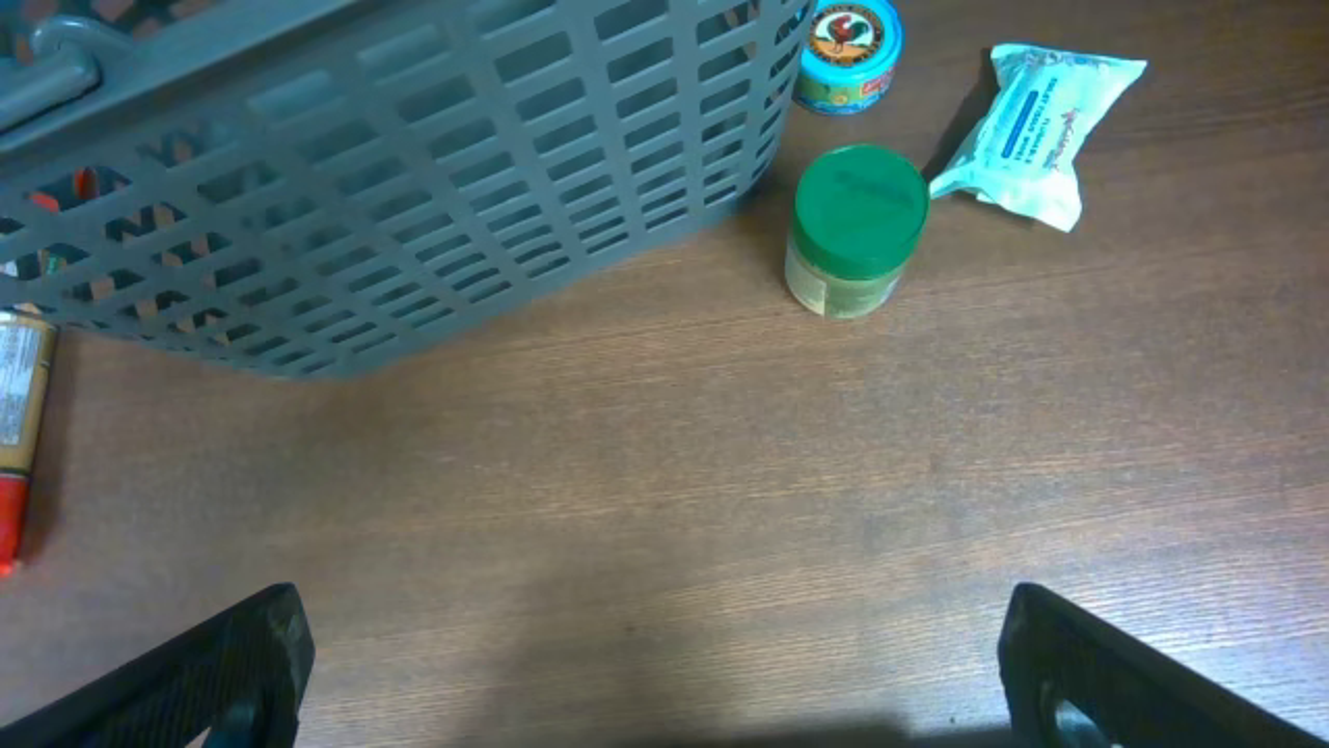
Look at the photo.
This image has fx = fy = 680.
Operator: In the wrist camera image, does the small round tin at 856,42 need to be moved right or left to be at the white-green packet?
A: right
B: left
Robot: A
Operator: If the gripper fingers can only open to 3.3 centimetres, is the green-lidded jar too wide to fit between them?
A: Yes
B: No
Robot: A
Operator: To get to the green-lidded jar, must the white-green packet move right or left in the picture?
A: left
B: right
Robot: A
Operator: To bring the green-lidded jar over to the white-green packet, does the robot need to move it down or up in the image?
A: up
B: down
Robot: A
